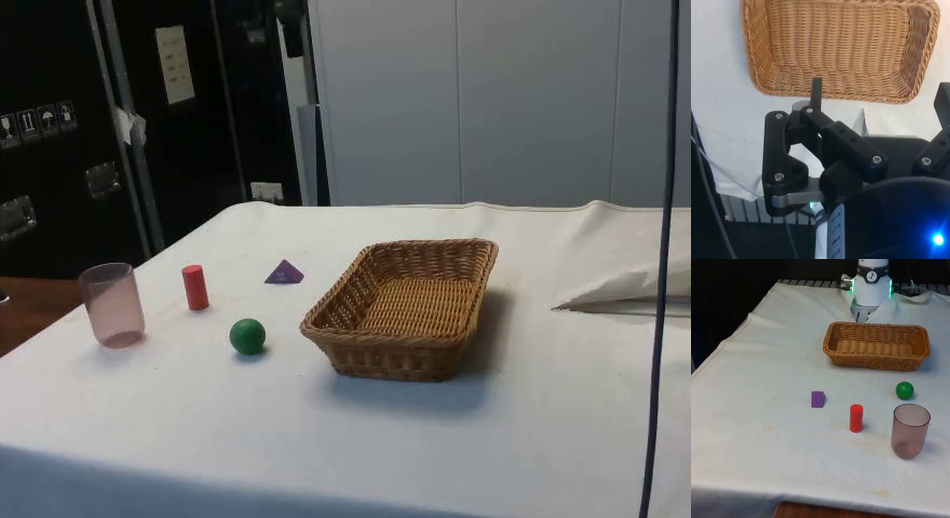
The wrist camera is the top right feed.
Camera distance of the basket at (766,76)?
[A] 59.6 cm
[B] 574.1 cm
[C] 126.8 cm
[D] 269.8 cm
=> [A]
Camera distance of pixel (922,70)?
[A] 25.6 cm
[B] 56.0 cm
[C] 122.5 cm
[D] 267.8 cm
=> [B]
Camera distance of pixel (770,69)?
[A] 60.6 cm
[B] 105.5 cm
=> [A]
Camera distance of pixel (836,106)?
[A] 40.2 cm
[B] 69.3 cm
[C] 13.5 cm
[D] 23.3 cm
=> [B]
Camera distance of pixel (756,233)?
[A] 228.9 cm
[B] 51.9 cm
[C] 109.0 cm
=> [C]
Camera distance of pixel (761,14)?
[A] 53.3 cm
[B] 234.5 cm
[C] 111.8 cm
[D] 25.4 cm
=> [A]
